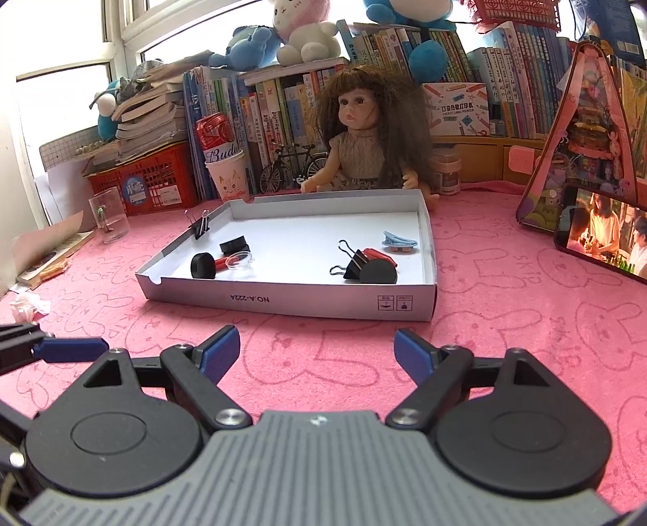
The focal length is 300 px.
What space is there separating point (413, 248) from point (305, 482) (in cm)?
30.5

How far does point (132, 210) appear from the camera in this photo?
2.246ft

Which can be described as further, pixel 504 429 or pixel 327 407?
pixel 327 407

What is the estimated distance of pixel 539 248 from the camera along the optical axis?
0.285 meters

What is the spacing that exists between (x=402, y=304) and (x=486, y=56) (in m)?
0.482

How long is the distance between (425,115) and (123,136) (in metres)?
0.659

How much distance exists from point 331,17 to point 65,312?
0.733m

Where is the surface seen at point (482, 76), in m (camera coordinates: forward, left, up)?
(0.421, -0.298, 0.335)

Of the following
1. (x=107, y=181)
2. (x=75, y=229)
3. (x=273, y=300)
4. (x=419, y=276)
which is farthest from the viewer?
(x=107, y=181)

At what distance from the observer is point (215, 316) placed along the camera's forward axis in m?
0.267

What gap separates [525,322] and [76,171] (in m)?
1.000

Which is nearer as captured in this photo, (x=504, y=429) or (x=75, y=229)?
(x=504, y=429)

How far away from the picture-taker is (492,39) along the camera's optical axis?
38.4 centimetres

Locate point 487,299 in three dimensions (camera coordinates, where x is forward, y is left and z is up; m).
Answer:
(0.234, -0.146, -0.036)

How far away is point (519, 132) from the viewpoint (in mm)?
428

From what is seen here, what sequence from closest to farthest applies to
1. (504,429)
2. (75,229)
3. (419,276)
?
(504,429), (419,276), (75,229)

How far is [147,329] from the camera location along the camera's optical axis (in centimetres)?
25.9

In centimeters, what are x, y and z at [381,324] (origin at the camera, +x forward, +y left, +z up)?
(23.1, -4.9, -5.2)

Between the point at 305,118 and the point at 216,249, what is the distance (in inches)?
13.26

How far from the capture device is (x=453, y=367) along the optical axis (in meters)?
0.078

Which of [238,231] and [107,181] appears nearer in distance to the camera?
[238,231]

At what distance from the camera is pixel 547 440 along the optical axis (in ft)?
0.127

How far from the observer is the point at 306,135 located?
0.572 metres
